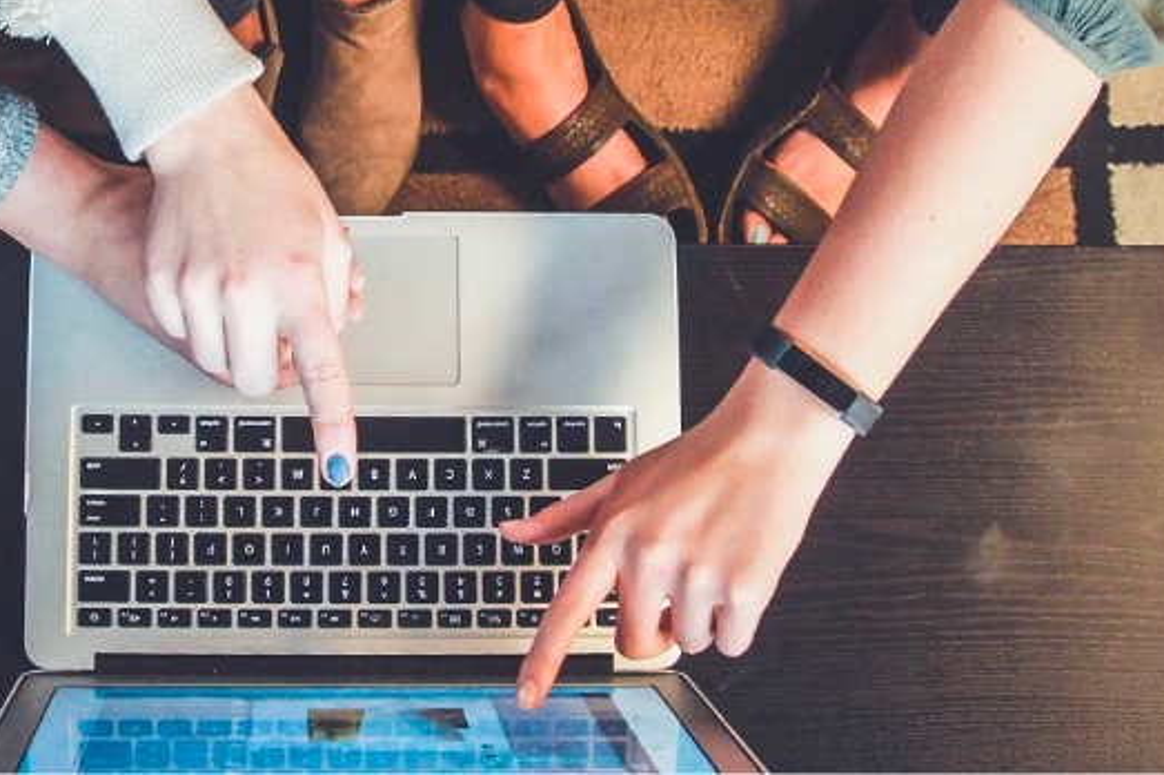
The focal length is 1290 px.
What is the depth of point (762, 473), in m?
0.57
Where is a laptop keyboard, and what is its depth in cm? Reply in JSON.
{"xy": [326, 537], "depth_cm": 62.9}
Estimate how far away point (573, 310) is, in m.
0.64
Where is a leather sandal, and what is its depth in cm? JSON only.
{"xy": [811, 116], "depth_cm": 94.3}
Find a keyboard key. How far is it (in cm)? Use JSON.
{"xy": [388, 435], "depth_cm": 63.1}
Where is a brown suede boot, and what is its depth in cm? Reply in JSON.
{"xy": [363, 94], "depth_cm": 90.0}
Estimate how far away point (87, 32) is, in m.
0.56
